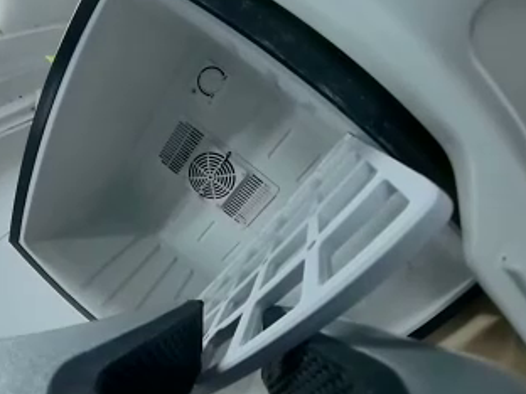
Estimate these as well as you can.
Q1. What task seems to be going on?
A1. Putting in or removing a shelf

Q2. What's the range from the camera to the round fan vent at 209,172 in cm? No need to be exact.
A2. 42

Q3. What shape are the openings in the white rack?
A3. Roughly rectangular

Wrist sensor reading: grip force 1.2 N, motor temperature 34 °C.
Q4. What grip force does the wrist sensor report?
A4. 1.2 N

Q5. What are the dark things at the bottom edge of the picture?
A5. Black gripper fingers

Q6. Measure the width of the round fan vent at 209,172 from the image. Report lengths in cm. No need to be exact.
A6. 8

